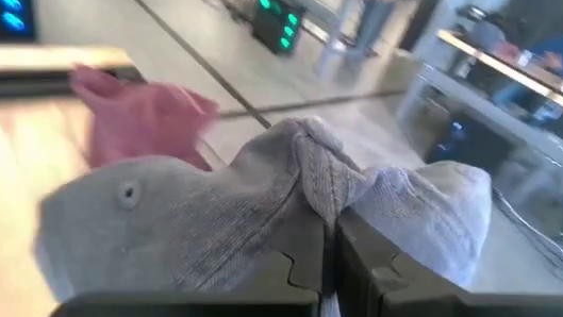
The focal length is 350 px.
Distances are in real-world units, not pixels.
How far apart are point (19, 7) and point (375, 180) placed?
9.349 feet

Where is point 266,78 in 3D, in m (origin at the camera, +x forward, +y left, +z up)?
(3.122, 0.132, 0.714)

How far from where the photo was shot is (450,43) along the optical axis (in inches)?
108.51

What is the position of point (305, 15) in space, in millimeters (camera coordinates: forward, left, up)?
(3508, -246, 1431)

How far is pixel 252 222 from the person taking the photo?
106mm

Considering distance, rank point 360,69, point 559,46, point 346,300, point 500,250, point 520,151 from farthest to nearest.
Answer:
1. point 360,69
2. point 559,46
3. point 520,151
4. point 500,250
5. point 346,300

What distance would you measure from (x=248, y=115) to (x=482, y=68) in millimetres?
1898

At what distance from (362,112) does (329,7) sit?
1.12 meters

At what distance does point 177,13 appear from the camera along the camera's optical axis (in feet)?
12.01

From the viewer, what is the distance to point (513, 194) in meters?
2.75

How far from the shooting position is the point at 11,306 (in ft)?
1.17

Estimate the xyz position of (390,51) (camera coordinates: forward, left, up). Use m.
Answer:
(4.964, -1.552, 1.526)

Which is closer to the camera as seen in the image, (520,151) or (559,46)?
(520,151)

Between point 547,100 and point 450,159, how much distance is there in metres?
0.79

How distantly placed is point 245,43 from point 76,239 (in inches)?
146.34

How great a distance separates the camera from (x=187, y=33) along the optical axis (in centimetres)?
333.9

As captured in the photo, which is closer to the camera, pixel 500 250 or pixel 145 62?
pixel 500 250

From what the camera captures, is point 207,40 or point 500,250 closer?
point 500,250

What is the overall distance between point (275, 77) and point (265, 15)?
0.86 m

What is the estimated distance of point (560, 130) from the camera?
99.60 inches

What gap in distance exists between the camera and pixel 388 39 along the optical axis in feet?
15.95

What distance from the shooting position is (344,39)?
152.16 inches

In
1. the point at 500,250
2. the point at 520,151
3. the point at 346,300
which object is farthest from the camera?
the point at 520,151
